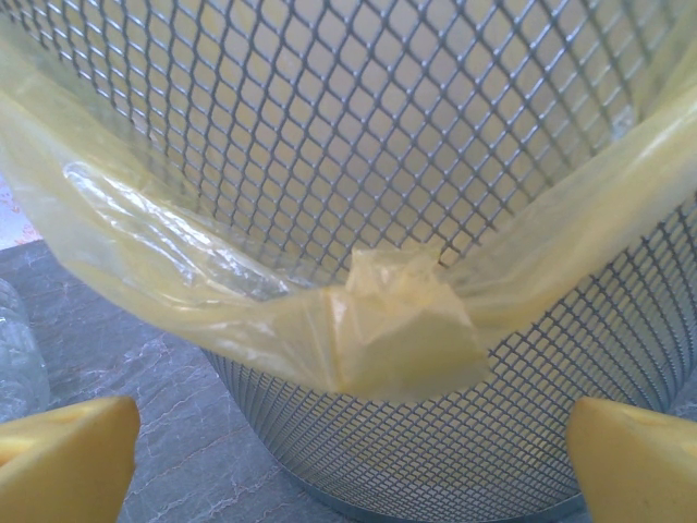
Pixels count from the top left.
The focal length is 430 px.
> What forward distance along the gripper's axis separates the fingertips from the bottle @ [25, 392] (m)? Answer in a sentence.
Projected onto the approach axis, the distance from the fingertips to the bottle @ [25, 392] comes to 0.097 meters.
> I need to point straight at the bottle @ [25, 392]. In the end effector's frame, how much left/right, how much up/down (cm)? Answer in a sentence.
The in-plane displacement from the gripper axis to the bottle @ [25, 392] amounts to 17.0 centimeters left and 8.6 centimeters down.
